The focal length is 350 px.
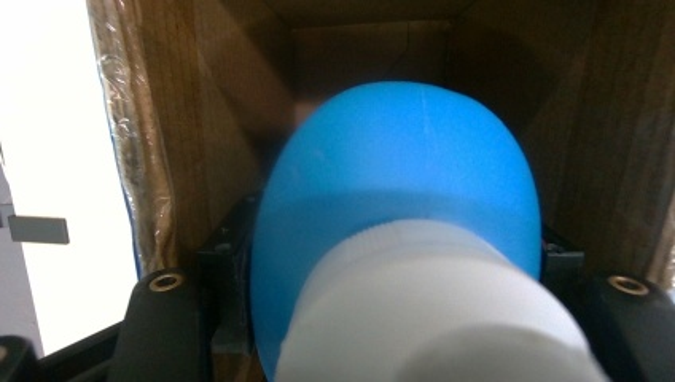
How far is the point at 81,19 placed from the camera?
22.8 cm

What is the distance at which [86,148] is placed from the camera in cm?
25.0

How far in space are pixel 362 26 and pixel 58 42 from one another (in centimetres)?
20.6

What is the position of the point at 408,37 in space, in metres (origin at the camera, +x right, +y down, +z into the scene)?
(0.042, -0.092, 0.206)

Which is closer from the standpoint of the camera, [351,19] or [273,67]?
[273,67]

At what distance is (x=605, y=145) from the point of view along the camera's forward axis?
0.076m

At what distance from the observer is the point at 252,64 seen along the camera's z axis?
0.124m

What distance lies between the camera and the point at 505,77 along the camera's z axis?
0.121m

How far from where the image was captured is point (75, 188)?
0.847 feet

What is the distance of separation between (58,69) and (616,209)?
12.36 inches

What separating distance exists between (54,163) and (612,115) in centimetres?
32.4

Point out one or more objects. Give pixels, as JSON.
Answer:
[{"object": "white ribbed screw cap", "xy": [422, 285]}]

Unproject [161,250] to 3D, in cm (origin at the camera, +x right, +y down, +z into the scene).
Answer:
(-3.4, 1.2, 6.7)

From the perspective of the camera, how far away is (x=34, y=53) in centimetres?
23.6

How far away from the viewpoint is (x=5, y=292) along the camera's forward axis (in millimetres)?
284

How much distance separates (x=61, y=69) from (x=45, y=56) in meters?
0.013

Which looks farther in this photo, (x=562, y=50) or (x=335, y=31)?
(x=335, y=31)

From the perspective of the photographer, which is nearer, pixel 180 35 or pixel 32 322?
pixel 180 35
